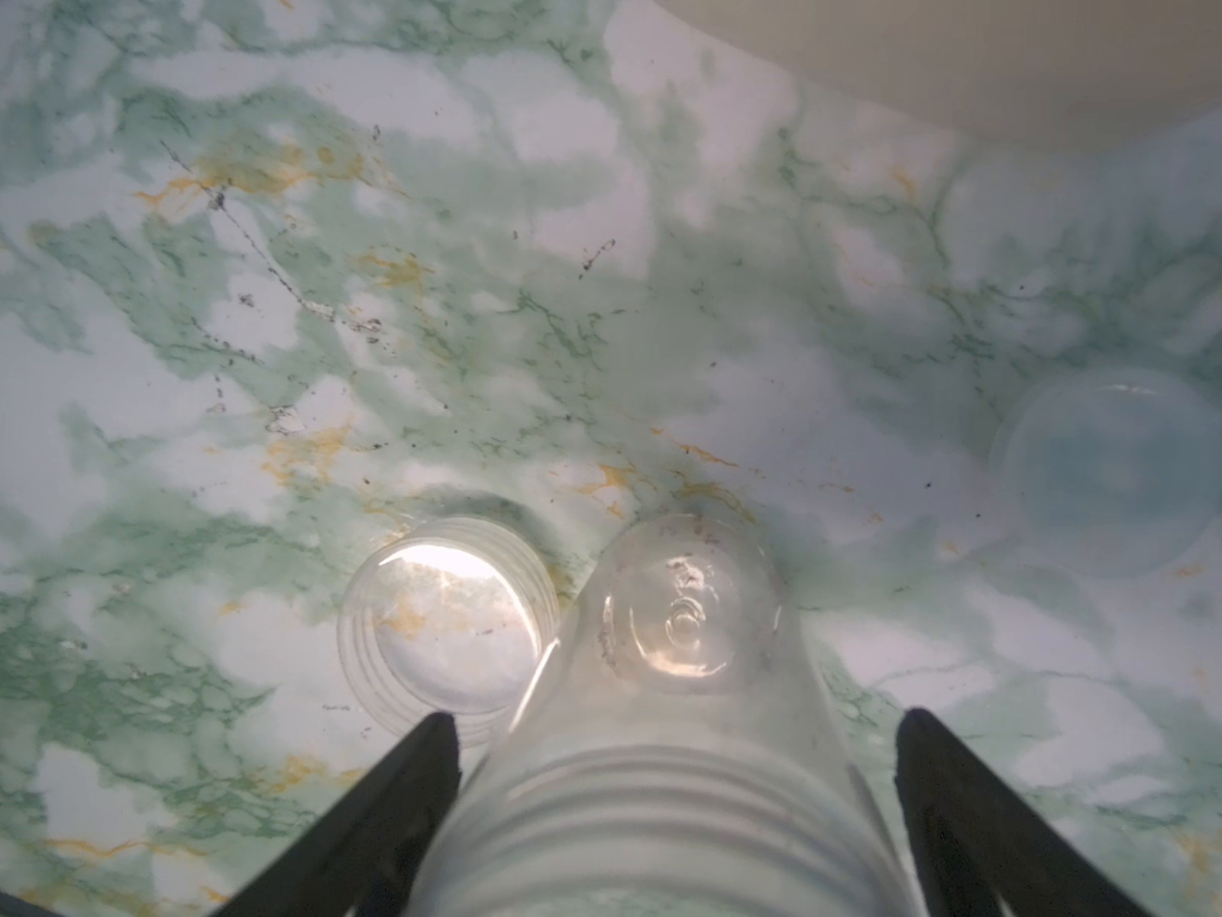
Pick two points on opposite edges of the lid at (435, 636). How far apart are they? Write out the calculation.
True span ≈ 8.0 cm
Edges: (372, 715), (518, 535)
Span in the image = √((518 - 372)² + (715 - 535)²) = 232 px
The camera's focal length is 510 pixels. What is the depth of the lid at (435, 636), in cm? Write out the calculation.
Distance = focal length · true span / span in the image = 510 · 8.0 / 232 = 17.6 cm
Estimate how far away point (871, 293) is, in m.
0.15
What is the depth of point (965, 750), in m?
0.08
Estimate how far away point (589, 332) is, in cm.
16.0
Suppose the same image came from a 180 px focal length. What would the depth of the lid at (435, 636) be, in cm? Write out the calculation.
Distance = focal length · true span / span in the image = 180 · 8.0 / 232 = 6.2 cm
